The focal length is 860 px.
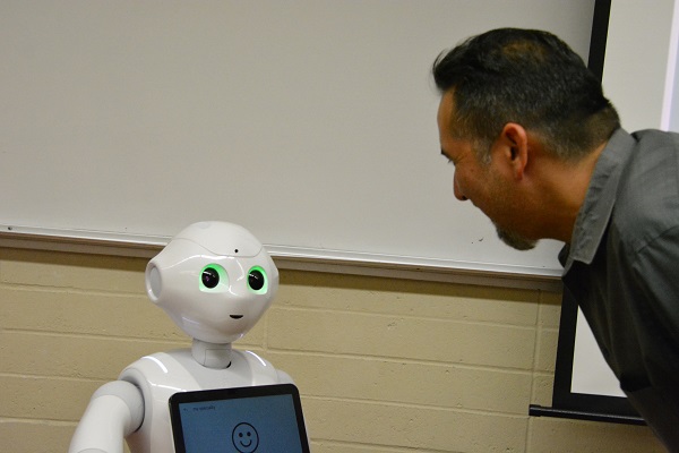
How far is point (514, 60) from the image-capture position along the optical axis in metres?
1.34

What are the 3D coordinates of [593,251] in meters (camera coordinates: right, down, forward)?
(0.37, 0.04, 1.23)

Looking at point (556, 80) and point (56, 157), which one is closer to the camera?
point (556, 80)

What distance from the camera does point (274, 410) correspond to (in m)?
1.52

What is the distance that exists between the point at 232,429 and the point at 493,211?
0.57 m

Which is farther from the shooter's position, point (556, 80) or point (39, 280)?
point (39, 280)

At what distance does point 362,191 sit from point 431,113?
0.28 metres

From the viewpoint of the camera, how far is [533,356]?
227cm

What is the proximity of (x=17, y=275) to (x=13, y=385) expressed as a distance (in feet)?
0.97

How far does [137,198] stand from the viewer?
2287mm

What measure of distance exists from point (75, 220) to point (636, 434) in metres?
1.59

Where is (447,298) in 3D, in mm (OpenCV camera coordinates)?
(287, 191, 2275)

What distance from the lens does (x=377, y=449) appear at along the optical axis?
229 cm

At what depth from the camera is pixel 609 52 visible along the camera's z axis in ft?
7.21

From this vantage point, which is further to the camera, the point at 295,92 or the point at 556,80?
the point at 295,92

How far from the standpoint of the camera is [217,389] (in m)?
1.50

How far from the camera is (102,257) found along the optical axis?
2303 mm

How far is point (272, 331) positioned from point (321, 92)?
2.13ft

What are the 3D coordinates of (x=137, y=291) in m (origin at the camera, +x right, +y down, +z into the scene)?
(-0.54, 0.17, 2.29)

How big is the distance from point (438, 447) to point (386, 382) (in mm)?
223

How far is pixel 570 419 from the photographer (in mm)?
2254
